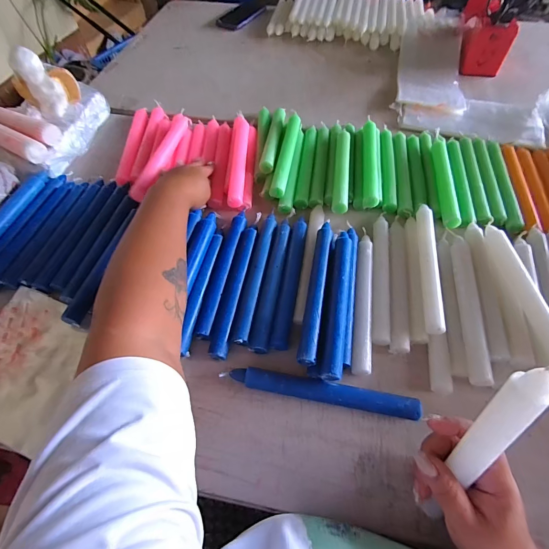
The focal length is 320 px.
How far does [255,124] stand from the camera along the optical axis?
0.621 meters

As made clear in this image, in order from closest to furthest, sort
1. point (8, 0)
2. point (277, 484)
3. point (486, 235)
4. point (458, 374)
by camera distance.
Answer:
point (277, 484), point (458, 374), point (486, 235), point (8, 0)

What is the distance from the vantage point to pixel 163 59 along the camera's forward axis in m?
0.802

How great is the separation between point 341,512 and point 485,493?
0.425 ft

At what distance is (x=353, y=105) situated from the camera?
0.677 meters

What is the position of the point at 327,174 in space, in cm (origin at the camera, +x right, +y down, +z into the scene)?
(8.8, -16.9, 53.7)

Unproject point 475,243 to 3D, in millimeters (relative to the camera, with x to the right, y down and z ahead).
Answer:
(271, -42, 432)

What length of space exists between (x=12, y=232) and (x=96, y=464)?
436mm

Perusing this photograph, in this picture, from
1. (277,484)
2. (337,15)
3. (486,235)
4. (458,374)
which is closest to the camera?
(277,484)

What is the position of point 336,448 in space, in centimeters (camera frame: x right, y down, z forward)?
(6.5, 18.3, 33.6)

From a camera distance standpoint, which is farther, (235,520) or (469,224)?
(469,224)

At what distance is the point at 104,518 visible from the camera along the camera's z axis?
0.528 ft

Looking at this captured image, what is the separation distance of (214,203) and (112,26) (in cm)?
236.1

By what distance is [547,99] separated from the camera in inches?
23.96

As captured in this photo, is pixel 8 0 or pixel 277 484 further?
pixel 8 0

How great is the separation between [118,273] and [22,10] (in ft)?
7.191

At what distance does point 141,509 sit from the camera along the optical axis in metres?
0.173

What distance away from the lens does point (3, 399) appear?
361 mm

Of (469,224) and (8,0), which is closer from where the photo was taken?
(469,224)

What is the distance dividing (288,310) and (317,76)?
63.3cm

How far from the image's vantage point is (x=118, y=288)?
28.4 centimetres

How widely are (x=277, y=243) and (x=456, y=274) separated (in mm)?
240

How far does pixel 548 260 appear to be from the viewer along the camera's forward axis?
0.417 metres
